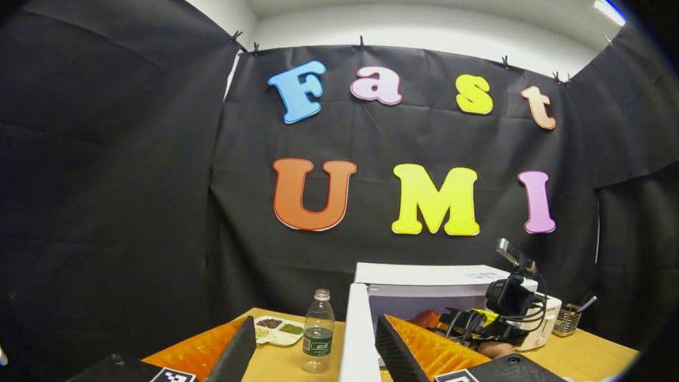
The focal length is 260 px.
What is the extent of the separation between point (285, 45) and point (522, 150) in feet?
4.077

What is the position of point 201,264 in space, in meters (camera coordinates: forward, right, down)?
(0.759, -0.473, 0.282)

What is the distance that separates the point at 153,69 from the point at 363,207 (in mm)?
942

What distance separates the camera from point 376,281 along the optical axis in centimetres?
44.5

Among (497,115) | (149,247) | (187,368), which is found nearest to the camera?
(187,368)

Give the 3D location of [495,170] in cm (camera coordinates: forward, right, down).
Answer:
(87.7, 61.6, -9.8)

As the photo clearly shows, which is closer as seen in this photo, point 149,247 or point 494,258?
point 149,247

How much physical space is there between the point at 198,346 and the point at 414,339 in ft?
0.361

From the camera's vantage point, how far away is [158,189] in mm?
658

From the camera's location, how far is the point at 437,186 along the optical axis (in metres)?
0.894

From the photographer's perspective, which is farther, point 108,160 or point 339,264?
point 339,264

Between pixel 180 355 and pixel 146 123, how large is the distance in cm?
83.5

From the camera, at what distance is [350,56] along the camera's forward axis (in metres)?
1.038

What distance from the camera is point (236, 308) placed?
2.607 feet

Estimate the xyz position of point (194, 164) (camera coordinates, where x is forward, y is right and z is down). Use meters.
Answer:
(0.781, -0.496, -0.111)

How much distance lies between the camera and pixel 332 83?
39.71 inches

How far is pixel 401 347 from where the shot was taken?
3.97 inches

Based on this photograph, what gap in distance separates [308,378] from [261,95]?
110.6 centimetres

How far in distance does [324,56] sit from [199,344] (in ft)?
4.051

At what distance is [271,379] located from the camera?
0.341m

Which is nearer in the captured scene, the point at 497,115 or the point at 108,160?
the point at 108,160

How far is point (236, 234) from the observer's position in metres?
0.828

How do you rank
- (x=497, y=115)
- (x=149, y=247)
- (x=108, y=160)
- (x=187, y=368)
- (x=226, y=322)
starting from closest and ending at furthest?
(x=187, y=368) < (x=108, y=160) < (x=149, y=247) < (x=226, y=322) < (x=497, y=115)
